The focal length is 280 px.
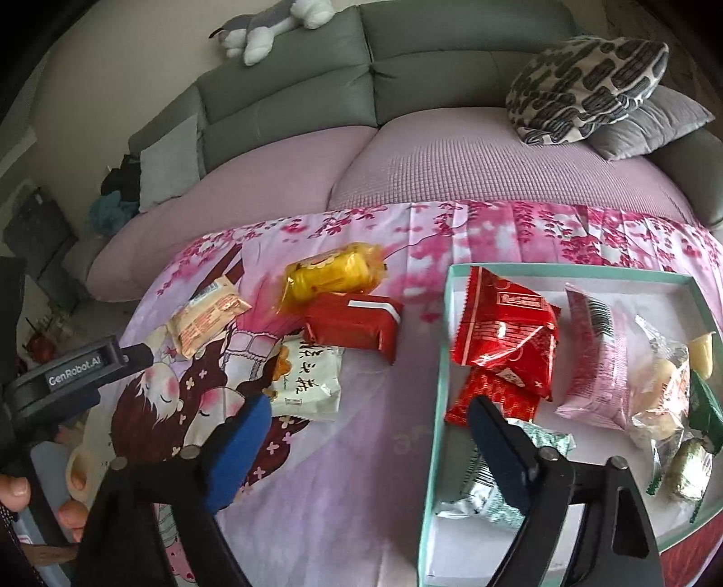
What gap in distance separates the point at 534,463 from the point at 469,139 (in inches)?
20.60

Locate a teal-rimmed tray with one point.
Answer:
[445,339]

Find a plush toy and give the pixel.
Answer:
[270,27]

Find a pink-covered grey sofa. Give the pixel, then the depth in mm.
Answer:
(406,180), 386 mm

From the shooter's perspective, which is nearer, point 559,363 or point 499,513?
point 499,513

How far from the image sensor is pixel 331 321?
0.659 feet

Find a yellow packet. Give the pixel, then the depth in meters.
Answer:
(334,275), 0.238 meters

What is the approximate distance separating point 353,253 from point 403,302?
0.06 meters

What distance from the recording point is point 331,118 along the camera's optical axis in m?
0.74

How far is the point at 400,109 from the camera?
2.243 ft

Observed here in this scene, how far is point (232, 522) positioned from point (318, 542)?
0.08 meters

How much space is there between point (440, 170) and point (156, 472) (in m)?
0.46

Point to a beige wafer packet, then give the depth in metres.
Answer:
(206,316), 0.252 metres

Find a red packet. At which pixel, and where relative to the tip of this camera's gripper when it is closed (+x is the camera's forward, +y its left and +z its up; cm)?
(353, 327), offset (7.0, 1.1, 3.1)

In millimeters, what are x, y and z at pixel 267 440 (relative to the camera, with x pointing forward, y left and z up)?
(197, 79, -98)

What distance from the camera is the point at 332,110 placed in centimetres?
72.6

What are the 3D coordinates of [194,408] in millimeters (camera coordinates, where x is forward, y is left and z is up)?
(233, 175, -91)

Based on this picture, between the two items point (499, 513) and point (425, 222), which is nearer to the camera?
point (499, 513)

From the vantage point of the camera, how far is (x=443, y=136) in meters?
0.44

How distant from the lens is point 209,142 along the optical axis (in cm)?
88.6

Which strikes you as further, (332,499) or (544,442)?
(332,499)

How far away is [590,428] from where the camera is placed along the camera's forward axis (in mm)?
134

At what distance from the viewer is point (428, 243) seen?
0.28 meters
